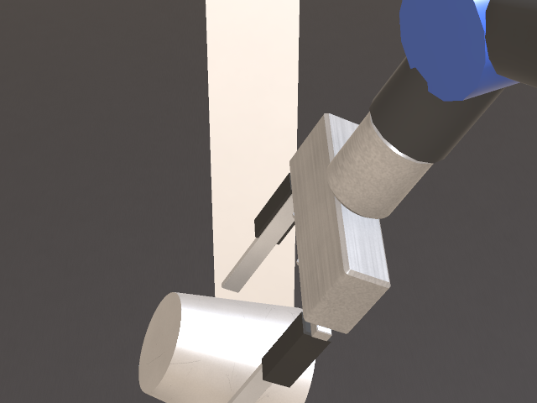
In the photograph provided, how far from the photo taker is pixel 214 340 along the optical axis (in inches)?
24.04

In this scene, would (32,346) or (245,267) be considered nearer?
(245,267)

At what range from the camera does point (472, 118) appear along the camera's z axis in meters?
0.496

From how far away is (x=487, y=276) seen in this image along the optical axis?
2.362 m

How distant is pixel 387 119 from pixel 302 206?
0.090m

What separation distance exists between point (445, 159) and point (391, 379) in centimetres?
85.4

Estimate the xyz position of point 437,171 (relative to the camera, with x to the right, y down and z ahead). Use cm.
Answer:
(42.6, -7.5, 273.1)

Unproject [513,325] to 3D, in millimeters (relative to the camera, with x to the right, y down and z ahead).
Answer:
(503, 254, 2222)

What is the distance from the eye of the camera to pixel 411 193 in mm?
2645

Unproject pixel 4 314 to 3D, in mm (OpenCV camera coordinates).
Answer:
(-547, 234, 2249)

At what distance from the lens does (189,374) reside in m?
0.607

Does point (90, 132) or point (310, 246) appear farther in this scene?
point (90, 132)

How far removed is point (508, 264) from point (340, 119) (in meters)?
1.884

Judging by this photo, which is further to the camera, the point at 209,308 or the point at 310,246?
the point at 209,308

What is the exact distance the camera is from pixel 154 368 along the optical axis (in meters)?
0.624

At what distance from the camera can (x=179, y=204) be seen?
2.602 metres

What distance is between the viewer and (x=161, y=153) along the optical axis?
2.806 metres

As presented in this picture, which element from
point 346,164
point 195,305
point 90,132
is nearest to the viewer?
point 346,164

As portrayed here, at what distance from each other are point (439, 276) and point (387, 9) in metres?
1.475

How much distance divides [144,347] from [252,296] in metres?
0.662

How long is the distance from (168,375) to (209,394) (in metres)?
0.026

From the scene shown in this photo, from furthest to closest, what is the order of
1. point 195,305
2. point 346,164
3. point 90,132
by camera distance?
point 90,132 → point 195,305 → point 346,164

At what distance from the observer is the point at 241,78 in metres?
1.152
